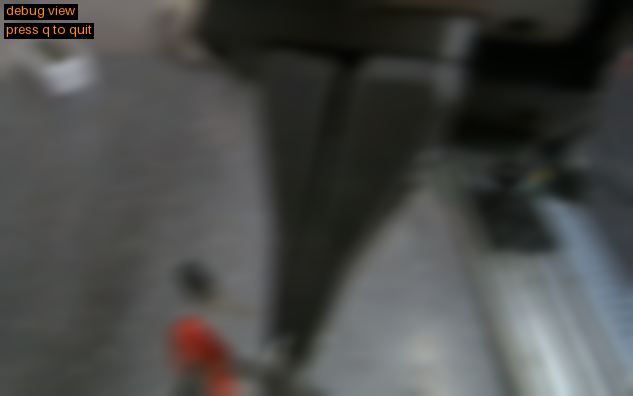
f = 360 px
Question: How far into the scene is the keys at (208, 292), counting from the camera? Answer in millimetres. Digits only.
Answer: 352

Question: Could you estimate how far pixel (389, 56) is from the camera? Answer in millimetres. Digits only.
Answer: 82

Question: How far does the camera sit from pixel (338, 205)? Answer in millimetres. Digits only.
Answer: 87

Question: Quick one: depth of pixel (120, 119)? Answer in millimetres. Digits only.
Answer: 494

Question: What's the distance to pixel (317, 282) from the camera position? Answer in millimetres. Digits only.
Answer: 92

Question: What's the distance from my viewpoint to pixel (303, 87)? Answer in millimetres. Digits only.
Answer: 85

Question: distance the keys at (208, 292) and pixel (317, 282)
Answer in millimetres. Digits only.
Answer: 291

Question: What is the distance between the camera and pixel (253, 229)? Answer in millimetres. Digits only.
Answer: 405

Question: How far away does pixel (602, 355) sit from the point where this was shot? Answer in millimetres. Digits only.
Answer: 375

